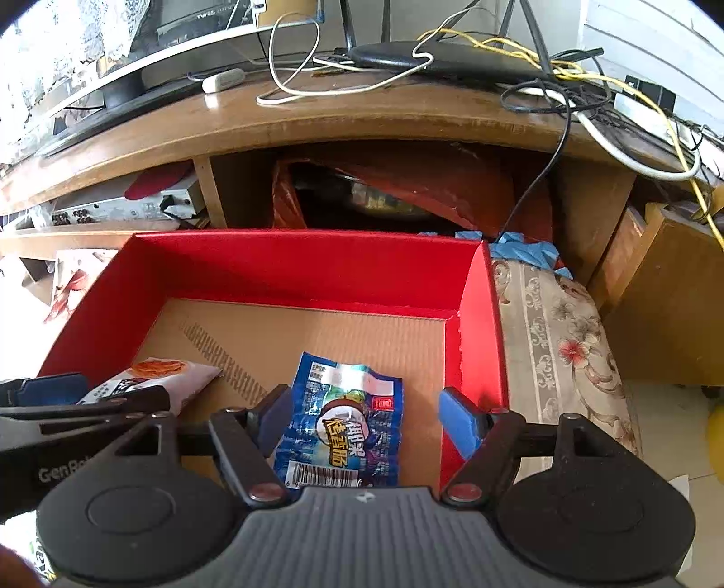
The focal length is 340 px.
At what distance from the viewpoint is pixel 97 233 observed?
283mm

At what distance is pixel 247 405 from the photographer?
8.23 inches

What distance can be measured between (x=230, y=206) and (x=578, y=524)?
35.0 centimetres

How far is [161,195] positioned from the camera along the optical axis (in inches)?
11.53

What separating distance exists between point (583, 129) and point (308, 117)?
217 millimetres

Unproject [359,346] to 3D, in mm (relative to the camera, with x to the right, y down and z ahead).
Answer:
(-5, 22, 236)

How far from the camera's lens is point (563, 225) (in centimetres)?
38.0

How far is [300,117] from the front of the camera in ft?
0.686

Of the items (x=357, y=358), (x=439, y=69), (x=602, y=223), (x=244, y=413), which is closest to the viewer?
(x=244, y=413)

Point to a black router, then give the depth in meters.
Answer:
(439, 56), 0.270 meters

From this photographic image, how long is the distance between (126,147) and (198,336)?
0.204 meters

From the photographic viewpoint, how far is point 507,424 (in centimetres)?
8.6

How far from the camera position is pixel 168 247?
0.238m

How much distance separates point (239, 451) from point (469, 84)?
0.365 meters

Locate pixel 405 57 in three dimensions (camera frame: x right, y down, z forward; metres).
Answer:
(0.042, -0.269, 0.276)

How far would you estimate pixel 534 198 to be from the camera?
382 millimetres

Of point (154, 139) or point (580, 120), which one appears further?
point (154, 139)

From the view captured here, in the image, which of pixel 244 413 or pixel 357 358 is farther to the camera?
pixel 357 358
